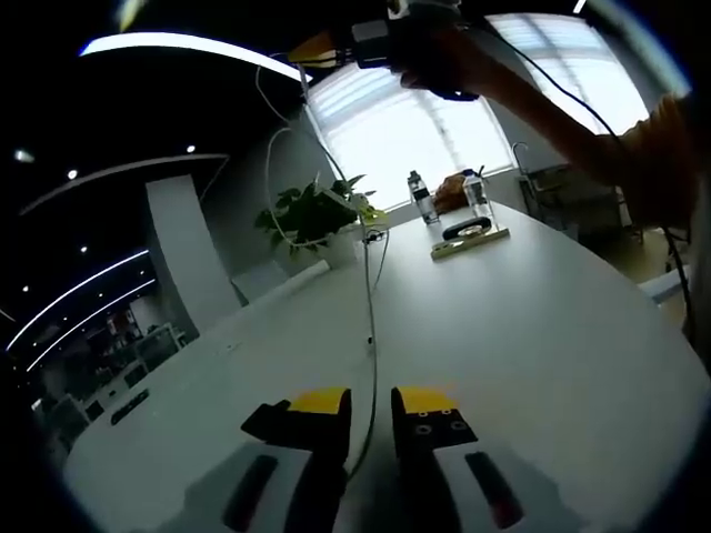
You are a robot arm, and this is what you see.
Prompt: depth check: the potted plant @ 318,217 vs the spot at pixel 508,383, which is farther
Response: The potted plant @ 318,217.

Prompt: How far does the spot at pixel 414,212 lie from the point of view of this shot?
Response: 217.8 centimeters.

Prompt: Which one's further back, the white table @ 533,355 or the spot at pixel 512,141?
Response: The spot at pixel 512,141.

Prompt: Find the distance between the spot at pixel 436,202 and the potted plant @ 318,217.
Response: 73.6 centimeters.

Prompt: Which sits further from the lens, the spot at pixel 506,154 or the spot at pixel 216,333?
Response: The spot at pixel 506,154.

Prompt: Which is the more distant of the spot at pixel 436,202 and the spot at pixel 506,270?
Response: The spot at pixel 436,202.

